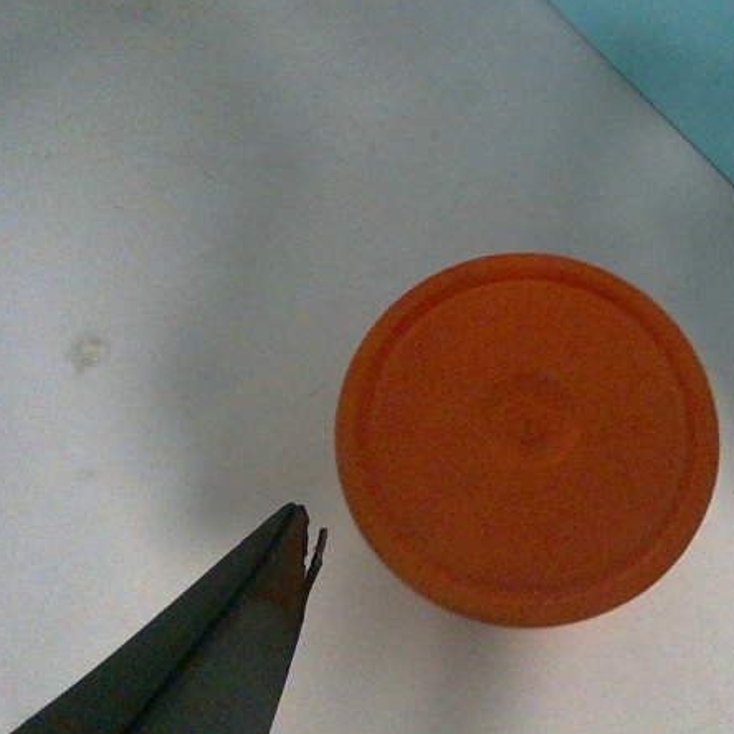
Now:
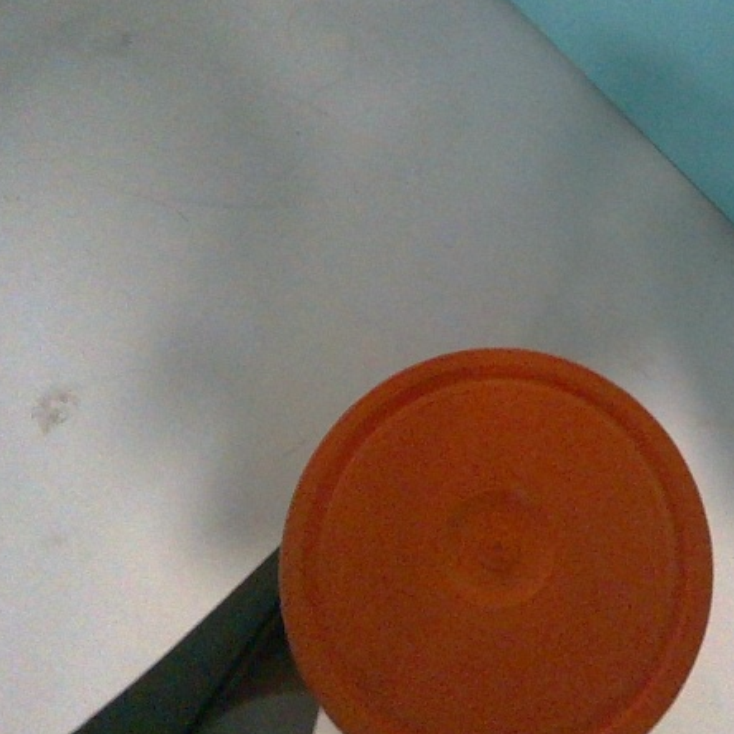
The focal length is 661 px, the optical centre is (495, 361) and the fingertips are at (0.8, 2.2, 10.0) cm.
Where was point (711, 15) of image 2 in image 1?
[714, 6]
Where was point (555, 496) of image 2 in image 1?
[580, 378]
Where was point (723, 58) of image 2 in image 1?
[724, 41]
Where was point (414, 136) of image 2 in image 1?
[428, 100]
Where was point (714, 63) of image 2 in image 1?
[717, 45]
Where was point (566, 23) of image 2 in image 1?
[580, 4]
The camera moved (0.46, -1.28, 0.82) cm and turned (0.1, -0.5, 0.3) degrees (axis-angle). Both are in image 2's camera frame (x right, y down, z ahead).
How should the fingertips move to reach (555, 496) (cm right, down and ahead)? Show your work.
Match in image 1: (580, 378)
Lens distortion: small
Corrected for the turn = (580, 378) rotated by (-0.1, 0.5, -0.3) degrees = (586, 379)
Parallax in y = 379 - 496 = -117 px
Pixels from centre = 379 - 361 = 18 px
Depth = (focal length * move down - pixels from centre * move ahead) / parallax = (661 * (-1.28) - 18 * 0.82) / (-117) = (-846.08 - 14.76) / (-117) = -860.84 / (-117) = 7.4 cm
Right of the camera = (x - centre x) * depth / focal length = (555 - 495) * 7.4 / 661 = 0.7 cm
Down from the camera = (y - centre y) * depth / focal length = (496 - 361) * 7.4 / 661 = 1.5 cm
From the fingertips = (right, down, depth) - fingertips = (0.7, 1.5, 7.4) - (0.8, 2.2, 10.0) = (-0.1, -0.7, -2.6) cm
Would closing now pinch that exact spot? no
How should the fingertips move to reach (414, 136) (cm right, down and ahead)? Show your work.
Match in image 1: (428, 100)
Lens distortion: small
Corrected for the turn = (428, 100) rotated by (-0.1, 0.5, -0.3) degrees = (433, 102)
Parallax in y = 102 - 136 = -34 px
Pixels from centre = 102 - 361 = -259 px
Depth = (focal length * move down - pixels from centre * move ahead) / parallax = (661 * (-1.28) - (-259) * 0.82) / (-34) = (-846.08 - (-212.38)) / (-34) = -633.7 / (-34) = 18.6 cm
Right of the camera = (x - centre x) * depth / focal length = (414 - 495) * 18.6 / 661 = -2.3 cm
Down from the camera = (y - centre y) * depth / focal length = (136 - 361) * 18.6 / 661 = -6.3 cm
From the fingertips = (right, down, depth) - fingertips = (-2.3, -6.3, 18.6) - (0.8, 2.2, 10.0) = (-3.1, -8.5, 8.6) cm
Would closing now pinch that exact spot? no
